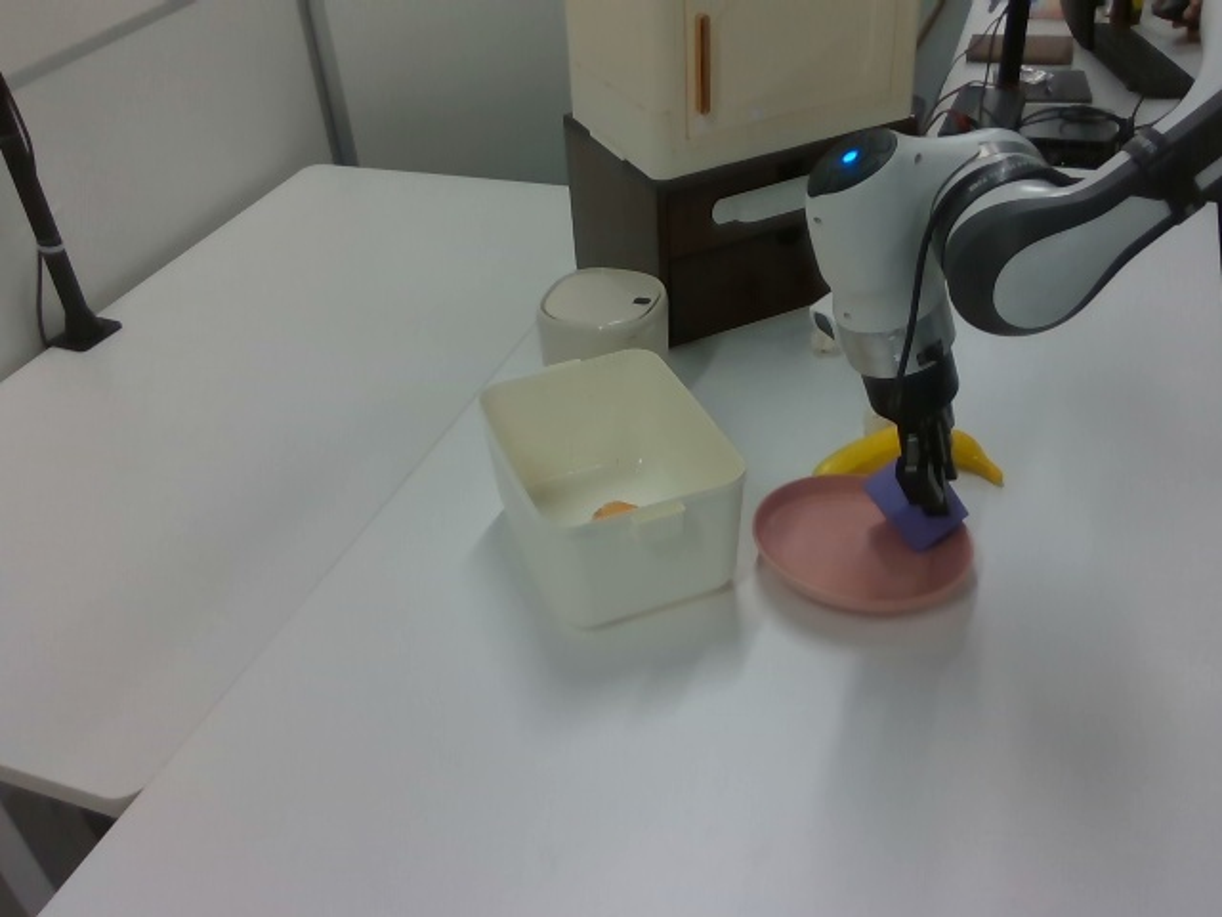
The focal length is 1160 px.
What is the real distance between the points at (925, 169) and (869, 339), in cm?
13.5
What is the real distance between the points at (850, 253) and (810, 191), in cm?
5.3
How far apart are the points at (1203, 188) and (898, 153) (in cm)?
19.7
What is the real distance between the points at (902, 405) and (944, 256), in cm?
15.9
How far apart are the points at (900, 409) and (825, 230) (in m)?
0.181
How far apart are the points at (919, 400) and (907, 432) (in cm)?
3.6
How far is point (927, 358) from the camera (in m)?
0.907
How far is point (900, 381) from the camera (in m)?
0.948
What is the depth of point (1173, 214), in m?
0.759
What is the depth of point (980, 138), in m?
0.847
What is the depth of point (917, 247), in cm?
85.3
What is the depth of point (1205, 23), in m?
0.769
